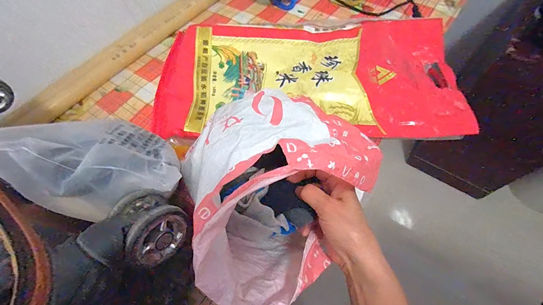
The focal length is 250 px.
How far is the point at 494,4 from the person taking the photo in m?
1.189

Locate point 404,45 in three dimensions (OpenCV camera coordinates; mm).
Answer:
(266, -214, 506)

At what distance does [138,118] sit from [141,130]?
25.5cm

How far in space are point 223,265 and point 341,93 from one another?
0.385m

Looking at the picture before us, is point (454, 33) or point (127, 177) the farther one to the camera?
point (454, 33)

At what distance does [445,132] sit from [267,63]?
0.350m

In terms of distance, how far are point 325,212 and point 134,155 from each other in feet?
0.611

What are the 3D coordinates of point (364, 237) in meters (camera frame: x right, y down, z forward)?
(0.089, 0.082, 0.243)

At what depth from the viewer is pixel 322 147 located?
20.8cm

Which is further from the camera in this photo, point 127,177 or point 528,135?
point 528,135

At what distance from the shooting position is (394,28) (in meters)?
0.520

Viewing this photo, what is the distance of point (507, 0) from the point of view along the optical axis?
1.168 metres

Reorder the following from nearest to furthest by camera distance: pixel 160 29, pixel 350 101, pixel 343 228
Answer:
pixel 343 228 → pixel 350 101 → pixel 160 29

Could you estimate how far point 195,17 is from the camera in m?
0.633

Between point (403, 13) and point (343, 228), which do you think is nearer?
point (343, 228)

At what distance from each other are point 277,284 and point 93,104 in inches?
19.98

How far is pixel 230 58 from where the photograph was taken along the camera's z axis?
20.01 inches

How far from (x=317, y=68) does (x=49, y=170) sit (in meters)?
0.451

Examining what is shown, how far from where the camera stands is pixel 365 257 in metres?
0.242

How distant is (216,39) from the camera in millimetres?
507

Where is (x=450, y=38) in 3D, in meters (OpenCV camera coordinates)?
(0.919, -0.584, 1.301)

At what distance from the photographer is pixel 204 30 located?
507 mm

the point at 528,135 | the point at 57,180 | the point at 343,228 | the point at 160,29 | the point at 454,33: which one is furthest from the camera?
the point at 454,33
